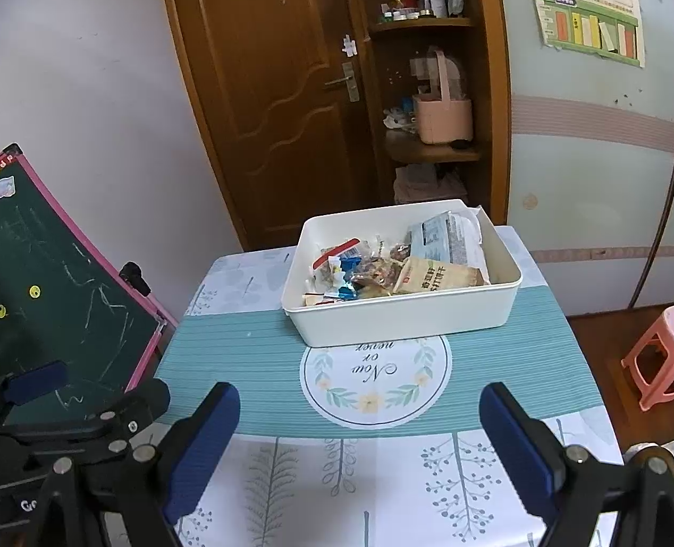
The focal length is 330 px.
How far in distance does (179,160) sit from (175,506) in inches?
61.82

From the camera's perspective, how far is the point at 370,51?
116.6 centimetres

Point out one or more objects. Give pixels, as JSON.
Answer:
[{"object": "pink plastic stool", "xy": [670, 354]}]

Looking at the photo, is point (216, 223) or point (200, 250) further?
point (216, 223)

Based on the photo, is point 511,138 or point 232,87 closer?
point 511,138

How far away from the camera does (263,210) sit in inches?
69.14

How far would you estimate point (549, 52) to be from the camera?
0.580 m

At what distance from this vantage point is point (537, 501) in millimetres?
58

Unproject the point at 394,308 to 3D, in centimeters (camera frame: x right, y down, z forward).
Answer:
(7.0, 4.2, 39.2)

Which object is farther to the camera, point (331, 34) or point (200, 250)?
point (200, 250)

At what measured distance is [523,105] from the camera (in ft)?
2.291

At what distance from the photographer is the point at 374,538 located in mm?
237

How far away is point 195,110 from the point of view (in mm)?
1403

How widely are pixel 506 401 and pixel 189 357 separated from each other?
1.697 ft

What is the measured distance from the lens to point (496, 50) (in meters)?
0.606

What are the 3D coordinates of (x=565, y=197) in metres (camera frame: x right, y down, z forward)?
(0.726, -0.258, 0.837)

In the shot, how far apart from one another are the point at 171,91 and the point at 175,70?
13.3 centimetres

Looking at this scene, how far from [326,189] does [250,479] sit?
1.484m
